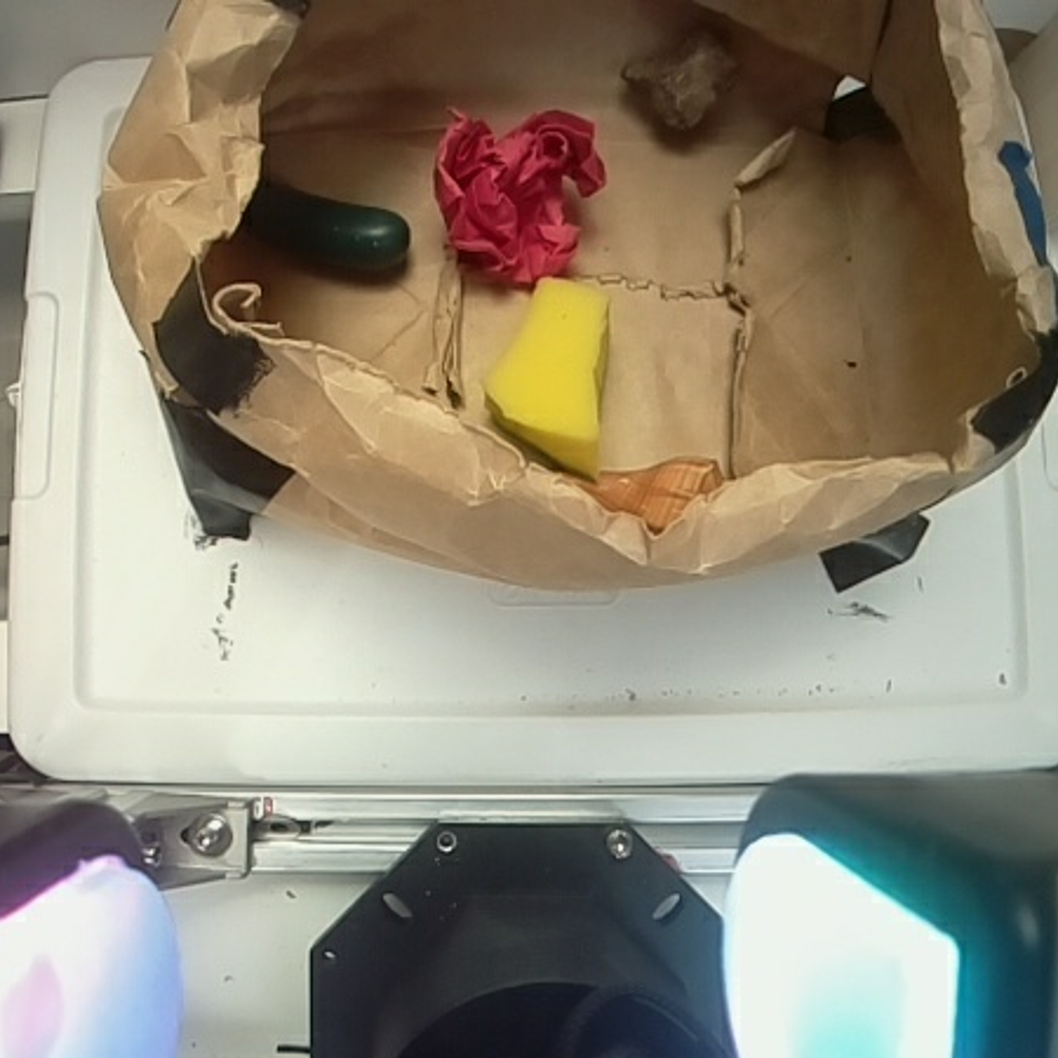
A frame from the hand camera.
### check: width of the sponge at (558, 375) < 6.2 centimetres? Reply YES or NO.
YES

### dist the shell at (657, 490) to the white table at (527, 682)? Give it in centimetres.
8.4 centimetres or so.

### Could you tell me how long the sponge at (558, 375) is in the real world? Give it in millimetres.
It's 60 millimetres long.

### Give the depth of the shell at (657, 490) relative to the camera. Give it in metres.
The shell at (657, 490) sits about 0.267 metres away.

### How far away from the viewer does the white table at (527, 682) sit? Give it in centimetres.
I'd say 28.8 centimetres.

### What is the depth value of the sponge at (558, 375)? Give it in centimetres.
26.1 centimetres or so.

